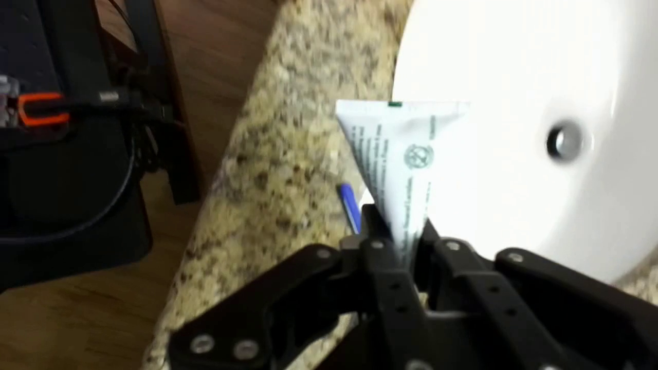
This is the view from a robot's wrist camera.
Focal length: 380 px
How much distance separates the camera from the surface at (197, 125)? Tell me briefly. Estimated at 44.7 inches.
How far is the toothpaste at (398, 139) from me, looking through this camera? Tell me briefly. Roughly 5.2 inches from the viewpoint.
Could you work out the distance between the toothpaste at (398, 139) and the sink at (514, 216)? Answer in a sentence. It comes to 10.2 inches.
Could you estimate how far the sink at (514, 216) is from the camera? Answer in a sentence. The camera is 13.5 inches from the sink at (514, 216).
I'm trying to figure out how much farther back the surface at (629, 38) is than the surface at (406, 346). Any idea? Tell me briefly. 10.2 inches more distance.
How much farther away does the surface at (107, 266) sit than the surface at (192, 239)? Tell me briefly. 4.0 inches behind.
